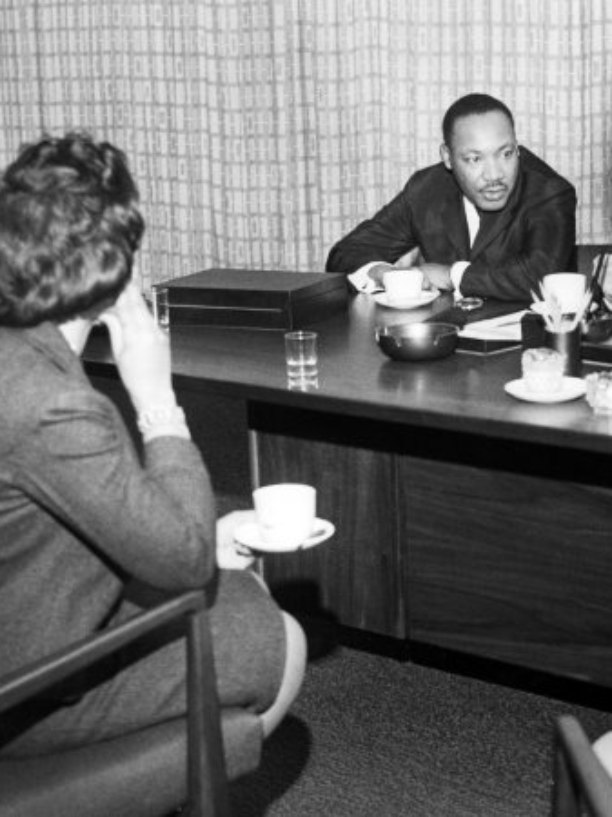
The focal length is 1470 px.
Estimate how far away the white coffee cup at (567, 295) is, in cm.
296.7
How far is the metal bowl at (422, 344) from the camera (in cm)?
286.1
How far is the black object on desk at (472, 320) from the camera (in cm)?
327.5
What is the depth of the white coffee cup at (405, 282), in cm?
350.0
